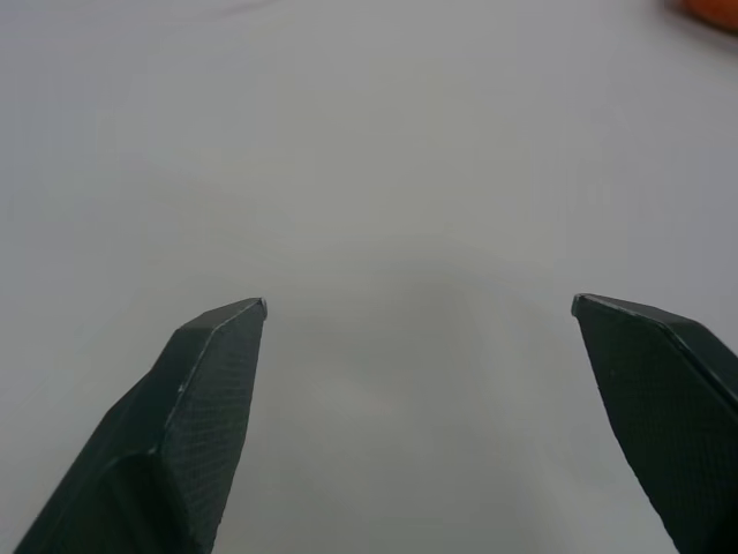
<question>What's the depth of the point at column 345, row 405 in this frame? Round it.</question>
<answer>11 centimetres, roughly.</answer>
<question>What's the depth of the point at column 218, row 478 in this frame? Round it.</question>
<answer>7 centimetres, roughly.</answer>
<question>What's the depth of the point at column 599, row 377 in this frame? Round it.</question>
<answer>9 centimetres, roughly.</answer>
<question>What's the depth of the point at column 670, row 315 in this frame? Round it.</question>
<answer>8 centimetres, roughly.</answer>
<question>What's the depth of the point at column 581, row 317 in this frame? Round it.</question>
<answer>10 centimetres, roughly.</answer>
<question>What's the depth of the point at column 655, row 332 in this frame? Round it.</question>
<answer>7 centimetres, roughly.</answer>
